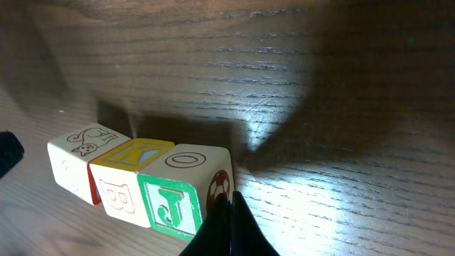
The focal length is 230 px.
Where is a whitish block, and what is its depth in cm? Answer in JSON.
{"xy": [183, 180], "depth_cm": 8.4}
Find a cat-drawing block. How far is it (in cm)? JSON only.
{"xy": [78, 146], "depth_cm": 11.6}
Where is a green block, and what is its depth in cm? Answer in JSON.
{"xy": [169, 195], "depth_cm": 8.8}
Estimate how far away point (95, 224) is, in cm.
19.2
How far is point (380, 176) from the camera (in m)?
0.081
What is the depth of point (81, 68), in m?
0.129
